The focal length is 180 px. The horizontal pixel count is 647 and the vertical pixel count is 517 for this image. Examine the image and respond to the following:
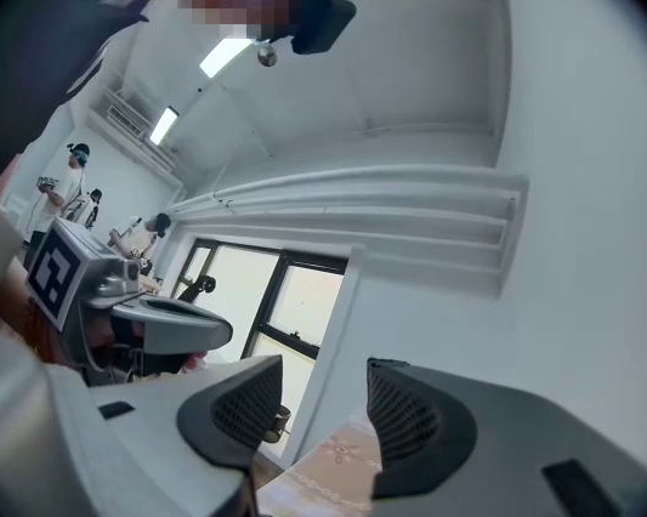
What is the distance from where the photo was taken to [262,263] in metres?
2.292

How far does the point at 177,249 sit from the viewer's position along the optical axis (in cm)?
308.6

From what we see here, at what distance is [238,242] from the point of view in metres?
2.533

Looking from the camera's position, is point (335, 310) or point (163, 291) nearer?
point (335, 310)

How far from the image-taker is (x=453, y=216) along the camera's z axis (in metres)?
1.026

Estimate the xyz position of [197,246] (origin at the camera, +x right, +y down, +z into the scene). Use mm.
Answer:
(-2572, -255, 3306)

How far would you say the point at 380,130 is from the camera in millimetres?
1757

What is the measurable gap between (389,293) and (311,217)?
3.313 ft

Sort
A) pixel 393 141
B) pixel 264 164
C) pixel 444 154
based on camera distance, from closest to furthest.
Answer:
pixel 444 154 → pixel 393 141 → pixel 264 164

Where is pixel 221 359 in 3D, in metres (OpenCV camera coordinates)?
(-1.167, 1.146, 1.754)

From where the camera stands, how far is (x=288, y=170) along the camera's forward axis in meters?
2.118

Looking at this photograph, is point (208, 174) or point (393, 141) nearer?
point (393, 141)

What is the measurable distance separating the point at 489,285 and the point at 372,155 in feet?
4.880

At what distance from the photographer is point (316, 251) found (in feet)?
5.977

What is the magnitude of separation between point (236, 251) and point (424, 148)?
8.995 ft

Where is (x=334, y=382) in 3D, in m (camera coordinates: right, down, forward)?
(0.073, 0.831, 1.072)

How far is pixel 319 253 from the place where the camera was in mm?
1812

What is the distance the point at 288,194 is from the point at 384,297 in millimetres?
1100

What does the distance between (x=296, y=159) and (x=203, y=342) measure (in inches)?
95.60

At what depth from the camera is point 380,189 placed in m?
1.089

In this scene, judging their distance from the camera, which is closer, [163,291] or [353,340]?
[353,340]

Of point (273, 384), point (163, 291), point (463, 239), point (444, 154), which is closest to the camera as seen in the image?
point (273, 384)

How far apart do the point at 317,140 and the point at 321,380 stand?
2622 millimetres
